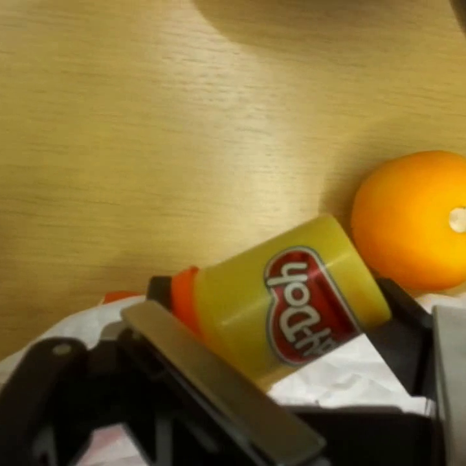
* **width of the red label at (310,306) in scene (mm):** 21
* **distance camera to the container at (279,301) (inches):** 5
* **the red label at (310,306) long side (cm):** 3
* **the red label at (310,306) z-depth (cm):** 13
